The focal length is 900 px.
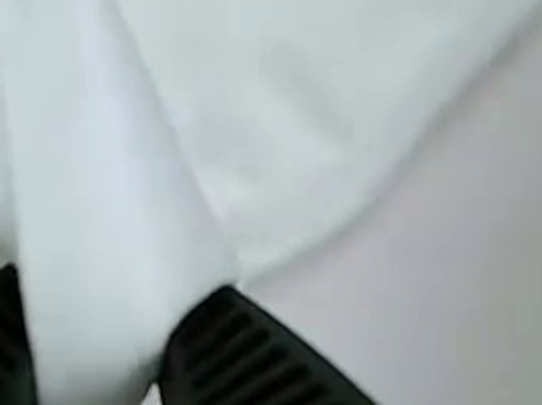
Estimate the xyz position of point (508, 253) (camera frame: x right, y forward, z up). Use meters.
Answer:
(0.057, 0.230, -0.012)

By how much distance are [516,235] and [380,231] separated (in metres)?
0.03

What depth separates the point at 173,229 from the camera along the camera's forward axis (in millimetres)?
134

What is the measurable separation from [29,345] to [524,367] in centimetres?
15.7

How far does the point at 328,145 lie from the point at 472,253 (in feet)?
0.15

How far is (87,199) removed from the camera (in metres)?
0.13

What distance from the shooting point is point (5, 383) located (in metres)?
0.10

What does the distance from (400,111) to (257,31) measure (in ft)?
0.12

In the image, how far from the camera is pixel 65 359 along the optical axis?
0.12m

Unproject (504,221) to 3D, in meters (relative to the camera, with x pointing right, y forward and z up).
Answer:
(0.056, 0.228, -0.004)

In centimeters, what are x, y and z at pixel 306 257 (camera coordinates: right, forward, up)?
(0.8, 22.6, -1.3)

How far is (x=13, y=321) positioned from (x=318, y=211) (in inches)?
4.47

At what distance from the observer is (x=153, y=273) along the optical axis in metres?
0.13

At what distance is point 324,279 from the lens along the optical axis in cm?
23.0

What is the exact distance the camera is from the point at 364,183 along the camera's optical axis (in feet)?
0.71

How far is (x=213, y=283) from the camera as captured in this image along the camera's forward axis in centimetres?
13.9

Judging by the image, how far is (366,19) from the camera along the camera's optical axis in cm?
20.8
